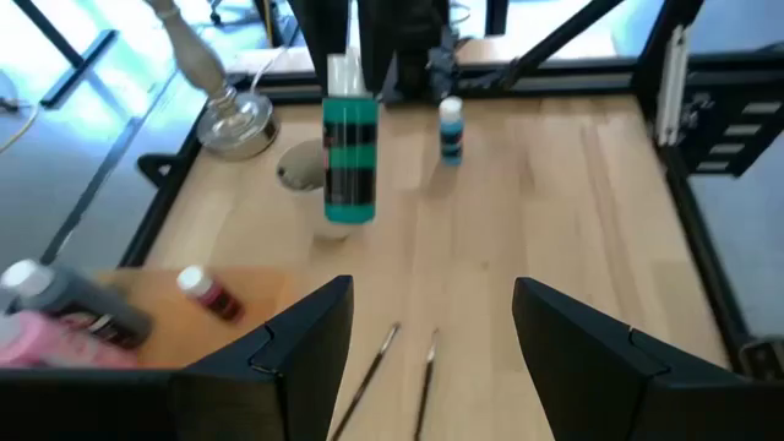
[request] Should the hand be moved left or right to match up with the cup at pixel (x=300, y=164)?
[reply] left
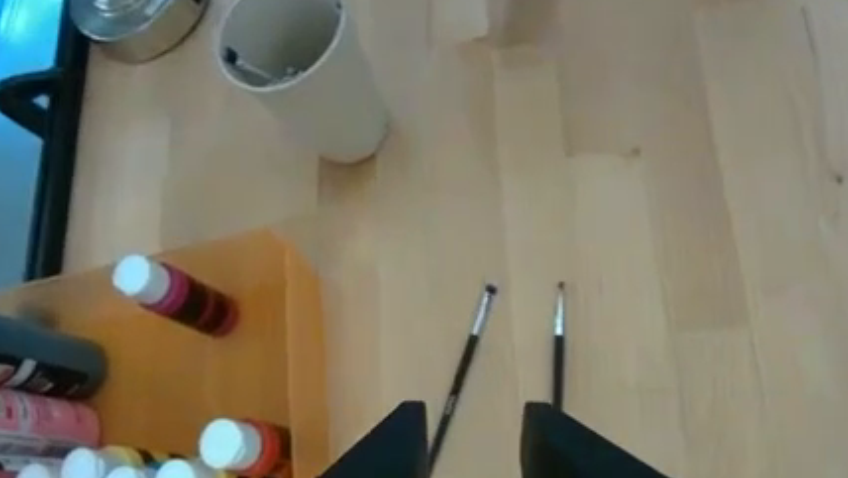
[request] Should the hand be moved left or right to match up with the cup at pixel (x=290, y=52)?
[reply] left
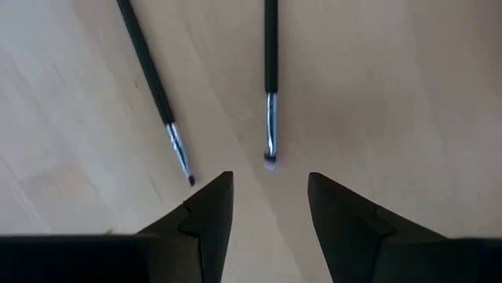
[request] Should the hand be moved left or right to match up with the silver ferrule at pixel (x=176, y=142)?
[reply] left
